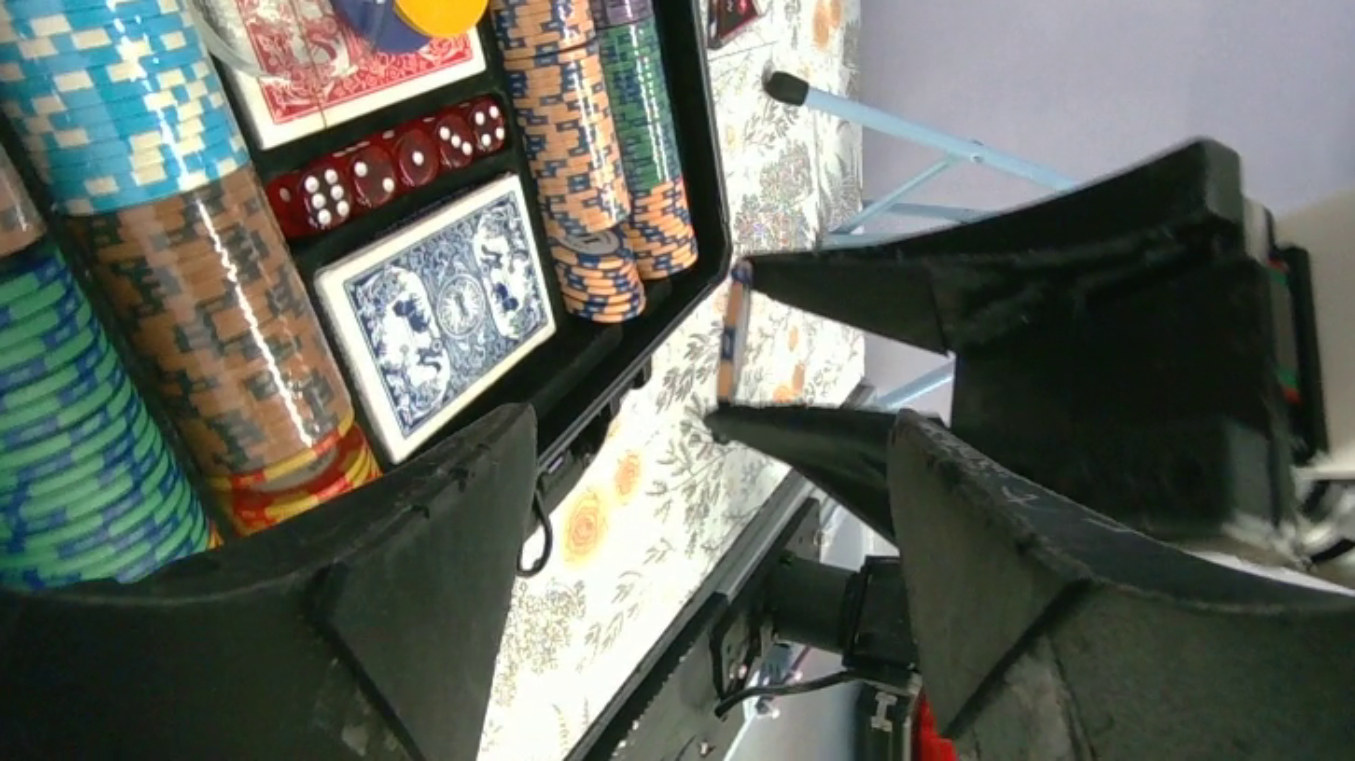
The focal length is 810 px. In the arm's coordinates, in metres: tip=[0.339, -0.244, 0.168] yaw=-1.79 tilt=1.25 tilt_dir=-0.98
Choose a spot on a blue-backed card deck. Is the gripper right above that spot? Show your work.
Blue-backed card deck: pixel (435, 299)
Spot straight below the gripper: (305, 375)
Error right in the image ≈ 0.063 m
Error up in the image ≈ 0.014 m
Image right, in the arm's axes = (cos(yaw), sin(yaw)) = (cos(-1.79), sin(-1.79)) = (-0.217, -0.976)
Image up, in the arm's axes = (-sin(yaw), cos(yaw)) = (0.976, -0.217)
Move = error right · image right + error up · image up = 0.063 · (-0.217, -0.976) + 0.014 · (0.976, -0.217) = (0.000, -0.065) m
Goal = tip + move = (0.339, -0.244) + (0.000, -0.065) = (0.339, -0.309) m
Length of the move = √(0.000² + (-0.065)²) = 0.065 m
Lined up (within 0.02 m)? 0.065 ≥ 0.02, so no
